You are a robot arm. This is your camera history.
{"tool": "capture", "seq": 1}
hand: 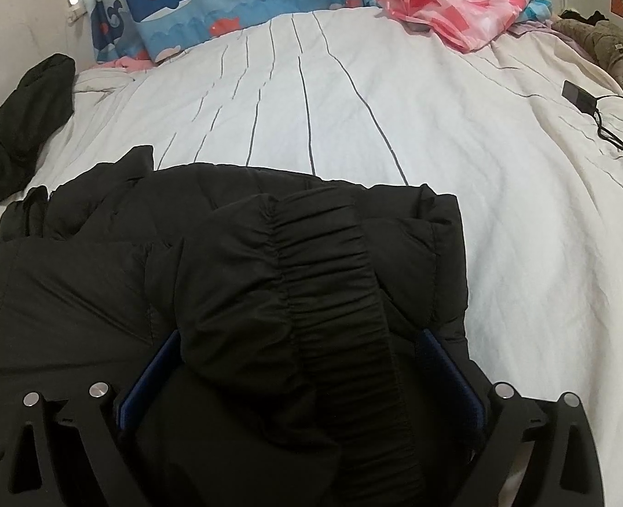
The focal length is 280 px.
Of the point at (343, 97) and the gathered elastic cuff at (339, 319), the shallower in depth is the gathered elastic cuff at (339, 319).
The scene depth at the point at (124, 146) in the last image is 36.9 cm.
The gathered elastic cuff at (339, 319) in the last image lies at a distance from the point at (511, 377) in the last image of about 7.9 cm.
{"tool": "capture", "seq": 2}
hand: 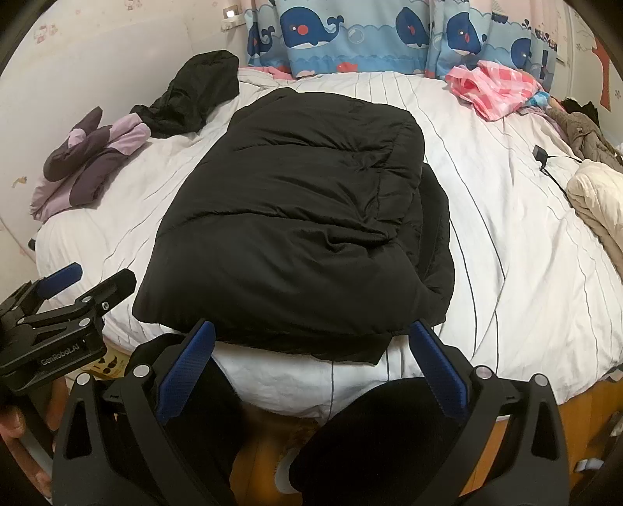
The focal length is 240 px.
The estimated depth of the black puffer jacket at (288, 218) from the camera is 16.4 cm.
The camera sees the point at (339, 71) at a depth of 92.4 cm.
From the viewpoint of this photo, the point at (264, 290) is 14.6 cm away.
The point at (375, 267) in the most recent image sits 15.0 cm from the camera.
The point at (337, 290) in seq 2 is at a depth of 14.5 cm.
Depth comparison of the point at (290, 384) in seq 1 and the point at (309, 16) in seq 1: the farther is the point at (309, 16) in seq 1.
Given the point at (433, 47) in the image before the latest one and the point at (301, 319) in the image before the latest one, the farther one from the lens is the point at (433, 47) in the image before the latest one.
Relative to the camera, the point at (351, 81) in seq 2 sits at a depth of 82.7 cm.
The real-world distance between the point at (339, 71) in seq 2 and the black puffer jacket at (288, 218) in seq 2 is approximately 118.1 cm.
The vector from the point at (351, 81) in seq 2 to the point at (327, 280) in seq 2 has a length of 104.3 cm.
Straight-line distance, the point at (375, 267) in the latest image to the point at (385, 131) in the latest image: 14.6 cm.
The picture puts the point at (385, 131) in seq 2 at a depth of 20.7 cm.
